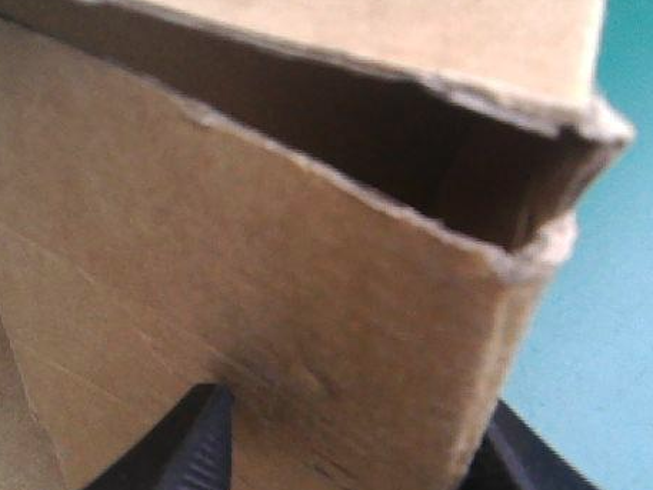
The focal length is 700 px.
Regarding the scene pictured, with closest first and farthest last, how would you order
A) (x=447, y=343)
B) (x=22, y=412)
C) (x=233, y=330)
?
(x=447, y=343) < (x=233, y=330) < (x=22, y=412)

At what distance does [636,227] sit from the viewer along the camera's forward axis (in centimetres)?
30.2

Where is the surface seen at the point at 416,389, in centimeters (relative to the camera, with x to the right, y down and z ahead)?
(1.2, 1.9, 9.3)

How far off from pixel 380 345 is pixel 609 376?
8.14 inches

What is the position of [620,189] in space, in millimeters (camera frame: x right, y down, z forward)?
(130, -25, 313)

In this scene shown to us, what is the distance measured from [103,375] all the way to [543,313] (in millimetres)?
189

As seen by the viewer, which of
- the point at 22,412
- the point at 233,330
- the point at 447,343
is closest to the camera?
the point at 447,343

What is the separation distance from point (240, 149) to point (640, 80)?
0.31 meters

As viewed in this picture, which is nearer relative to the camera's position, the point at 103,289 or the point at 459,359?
the point at 459,359

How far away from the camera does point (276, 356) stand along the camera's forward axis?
10.8 centimetres

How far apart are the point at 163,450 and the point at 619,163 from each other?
28.0cm

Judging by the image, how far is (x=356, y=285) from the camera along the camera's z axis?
0.291 feet

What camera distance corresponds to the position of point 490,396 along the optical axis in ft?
0.30

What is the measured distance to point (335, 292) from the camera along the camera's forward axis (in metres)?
0.09

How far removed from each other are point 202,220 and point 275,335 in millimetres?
20

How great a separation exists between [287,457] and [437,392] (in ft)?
0.14

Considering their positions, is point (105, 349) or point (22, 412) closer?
point (105, 349)

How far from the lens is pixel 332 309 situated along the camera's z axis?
0.09 metres

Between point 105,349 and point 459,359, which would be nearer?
point 459,359

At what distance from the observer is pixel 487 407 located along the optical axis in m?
0.10

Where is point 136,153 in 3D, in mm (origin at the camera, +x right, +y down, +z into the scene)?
(-27, -13, 99)

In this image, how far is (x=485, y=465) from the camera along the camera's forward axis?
9.9 centimetres

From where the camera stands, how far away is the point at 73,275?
5.08 inches
